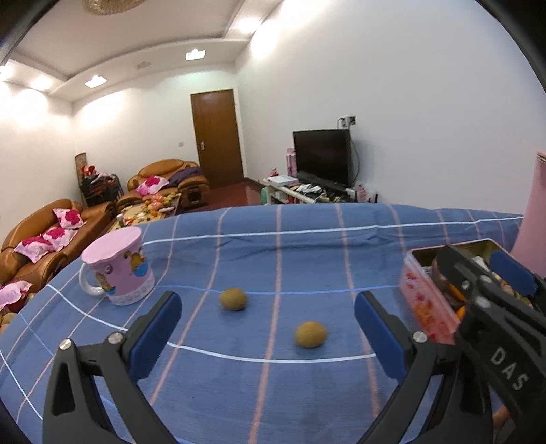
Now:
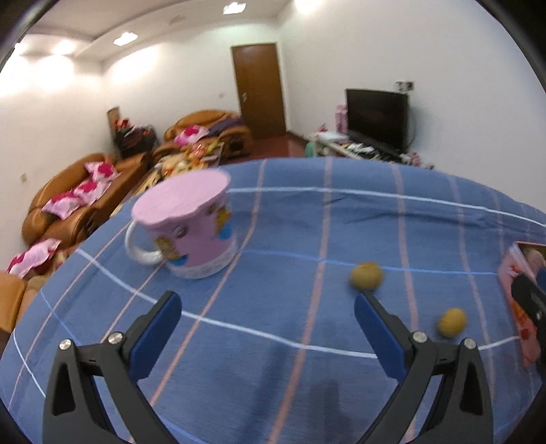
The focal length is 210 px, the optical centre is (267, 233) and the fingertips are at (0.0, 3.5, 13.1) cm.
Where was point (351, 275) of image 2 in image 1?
[222, 299]
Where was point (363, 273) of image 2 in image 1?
[227, 296]
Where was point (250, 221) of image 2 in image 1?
[166, 264]
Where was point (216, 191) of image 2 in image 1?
[130, 241]
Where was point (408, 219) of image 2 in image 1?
[289, 250]
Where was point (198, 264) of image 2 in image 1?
[123, 293]
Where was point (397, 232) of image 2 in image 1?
[275, 263]
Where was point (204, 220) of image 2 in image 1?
[122, 262]
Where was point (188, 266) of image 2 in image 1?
[117, 295]
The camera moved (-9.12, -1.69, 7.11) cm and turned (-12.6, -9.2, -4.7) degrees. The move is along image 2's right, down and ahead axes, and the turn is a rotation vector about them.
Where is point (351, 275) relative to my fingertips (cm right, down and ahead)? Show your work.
Match in image 1: (222, 299)
Lens distortion: too large to triangulate
Estimated depth ≈ 17.2 cm
Right of the camera ≈ 7.4 cm
Down from the camera ≈ 3.7 cm
From the fingertips = (right, down, depth) - fingertips = (7.4, 3.7, 17.2) - (0.0, 3.5, 13.1) = (7.4, 0.2, 4.1) cm
Between the fingers? no
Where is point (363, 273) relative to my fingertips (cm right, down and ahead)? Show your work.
Match in image 1: (227, 296)
Lens distortion: too large to triangulate
Estimated depth ≈ 16.0 cm
Right of the camera ≈ 8.1 cm
Down from the camera ≈ 3.3 cm
From the fingertips = (right, down, depth) - fingertips = (8.1, 3.3, 16.0) - (0.0, 3.5, 13.1) = (8.1, -0.2, 2.9) cm
Between the fingers? no
